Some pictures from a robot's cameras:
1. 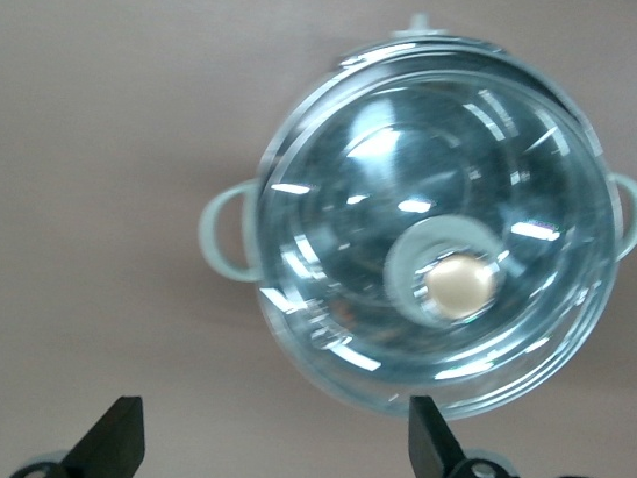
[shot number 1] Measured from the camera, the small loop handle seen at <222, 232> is 44.0 centimeters away.
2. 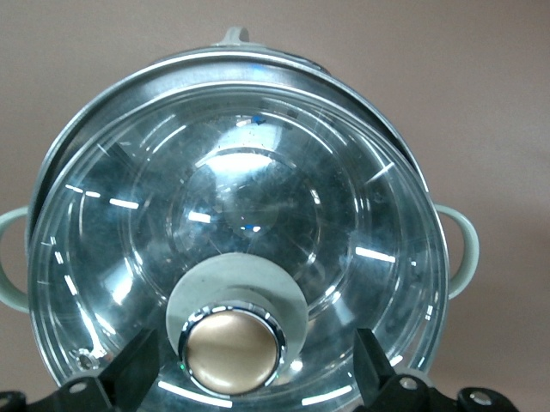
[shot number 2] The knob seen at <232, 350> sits 13.4 centimeters from the camera.
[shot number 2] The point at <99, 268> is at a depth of 20.7 centimeters.
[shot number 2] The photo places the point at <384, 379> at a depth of 11.2 centimeters.
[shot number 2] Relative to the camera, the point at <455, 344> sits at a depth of 37.2 centimeters.
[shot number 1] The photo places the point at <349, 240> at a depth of 38.3 centimeters.
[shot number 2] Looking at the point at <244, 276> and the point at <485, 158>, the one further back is the point at <485, 158>.
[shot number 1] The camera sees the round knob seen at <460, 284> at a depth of 24.5 centimeters.
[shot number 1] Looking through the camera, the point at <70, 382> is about 48.5 centimeters away.
